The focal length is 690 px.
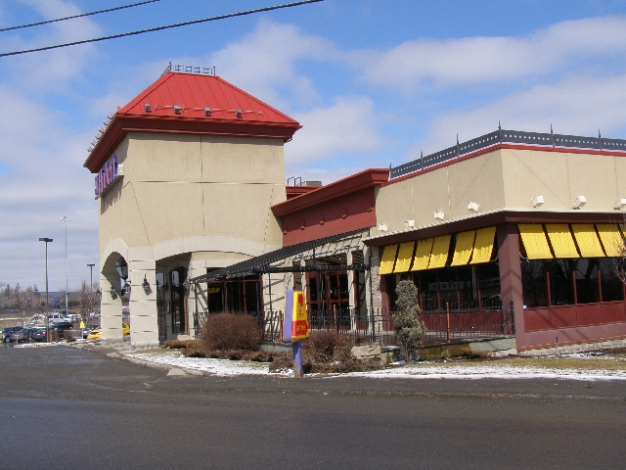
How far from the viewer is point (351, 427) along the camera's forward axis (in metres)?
9.34

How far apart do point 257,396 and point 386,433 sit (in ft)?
15.0

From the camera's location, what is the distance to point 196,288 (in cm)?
2958

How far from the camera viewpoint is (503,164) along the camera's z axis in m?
18.4

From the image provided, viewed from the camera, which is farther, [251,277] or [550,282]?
[251,277]

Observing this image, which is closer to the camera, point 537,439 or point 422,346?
point 537,439

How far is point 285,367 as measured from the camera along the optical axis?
16.9 meters

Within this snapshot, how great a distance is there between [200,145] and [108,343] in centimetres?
1252

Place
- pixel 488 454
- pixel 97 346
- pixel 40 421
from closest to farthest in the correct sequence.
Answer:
pixel 488 454 → pixel 40 421 → pixel 97 346

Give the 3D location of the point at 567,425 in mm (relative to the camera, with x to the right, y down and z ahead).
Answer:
(3273, 2444, 8891)

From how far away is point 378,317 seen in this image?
23.2 meters

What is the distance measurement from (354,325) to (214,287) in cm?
859

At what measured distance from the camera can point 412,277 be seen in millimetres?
22750

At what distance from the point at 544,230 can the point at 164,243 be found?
16224mm

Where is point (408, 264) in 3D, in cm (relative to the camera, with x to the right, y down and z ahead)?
(306, 96, 2223)

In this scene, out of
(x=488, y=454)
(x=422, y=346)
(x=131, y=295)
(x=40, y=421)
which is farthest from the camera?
(x=131, y=295)

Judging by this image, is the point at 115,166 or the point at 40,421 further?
the point at 115,166

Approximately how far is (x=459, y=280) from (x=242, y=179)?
1321 cm

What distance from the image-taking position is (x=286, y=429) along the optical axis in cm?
934

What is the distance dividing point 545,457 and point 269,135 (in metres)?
25.3

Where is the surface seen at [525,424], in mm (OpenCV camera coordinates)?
(2781, 2474, 9047)

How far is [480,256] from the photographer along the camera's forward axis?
19.0 metres

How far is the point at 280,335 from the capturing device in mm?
22828
